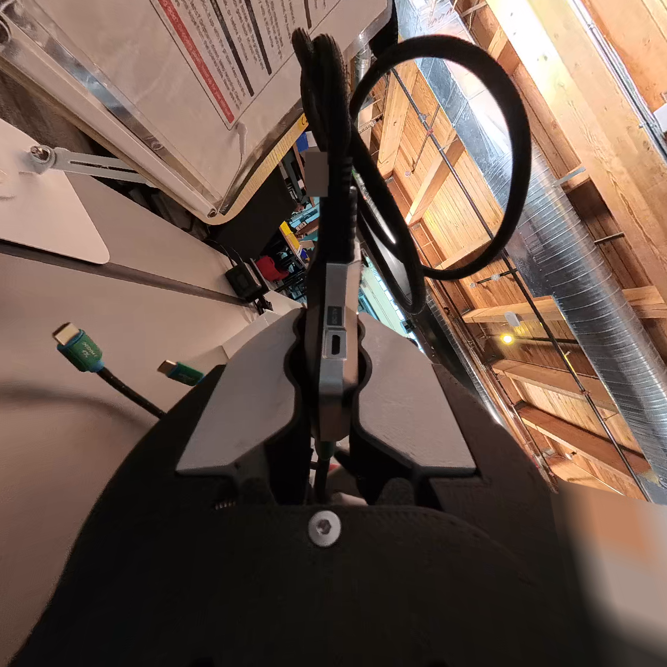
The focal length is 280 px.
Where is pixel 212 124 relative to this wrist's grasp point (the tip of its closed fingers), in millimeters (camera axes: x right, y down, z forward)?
(-110, -182, 112)

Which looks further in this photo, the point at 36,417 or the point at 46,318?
the point at 46,318

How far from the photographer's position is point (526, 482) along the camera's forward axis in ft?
0.199

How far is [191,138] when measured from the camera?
24.7 centimetres

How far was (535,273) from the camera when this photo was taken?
2530 millimetres

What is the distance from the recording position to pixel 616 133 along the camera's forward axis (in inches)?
68.99

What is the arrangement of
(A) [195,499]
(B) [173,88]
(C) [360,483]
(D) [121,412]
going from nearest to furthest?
(A) [195,499]
(C) [360,483]
(B) [173,88]
(D) [121,412]

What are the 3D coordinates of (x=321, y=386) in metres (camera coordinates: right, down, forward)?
(-0.004, 0.016, 0.087)

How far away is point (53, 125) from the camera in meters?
1.643

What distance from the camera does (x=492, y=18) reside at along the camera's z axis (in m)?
2.478

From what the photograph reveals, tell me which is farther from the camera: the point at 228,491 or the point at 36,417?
the point at 36,417

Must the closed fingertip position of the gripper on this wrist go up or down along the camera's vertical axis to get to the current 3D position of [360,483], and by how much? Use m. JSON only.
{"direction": "down", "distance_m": 0.104}

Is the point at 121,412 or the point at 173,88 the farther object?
the point at 121,412

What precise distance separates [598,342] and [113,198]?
315.1 centimetres

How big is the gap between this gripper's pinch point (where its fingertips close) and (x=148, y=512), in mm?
105

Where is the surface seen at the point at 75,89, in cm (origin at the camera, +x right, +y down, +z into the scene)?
(-14.2, -13.4, 15.4)

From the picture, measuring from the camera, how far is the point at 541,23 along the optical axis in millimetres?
1761

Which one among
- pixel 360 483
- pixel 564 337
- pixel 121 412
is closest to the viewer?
pixel 360 483

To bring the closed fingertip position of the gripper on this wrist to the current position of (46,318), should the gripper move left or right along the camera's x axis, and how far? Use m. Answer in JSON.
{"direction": "left", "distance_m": 0.231}

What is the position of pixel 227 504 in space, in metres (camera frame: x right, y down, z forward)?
(-0.024, 0.038, 0.063)

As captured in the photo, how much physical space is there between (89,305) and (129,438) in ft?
0.450

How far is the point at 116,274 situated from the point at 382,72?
0.362m

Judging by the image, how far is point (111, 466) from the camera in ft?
0.694

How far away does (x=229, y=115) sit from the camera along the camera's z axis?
26.4 centimetres

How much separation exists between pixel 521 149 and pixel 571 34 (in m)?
2.821

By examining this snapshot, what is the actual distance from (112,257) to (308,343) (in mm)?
370

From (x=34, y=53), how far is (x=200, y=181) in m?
0.152
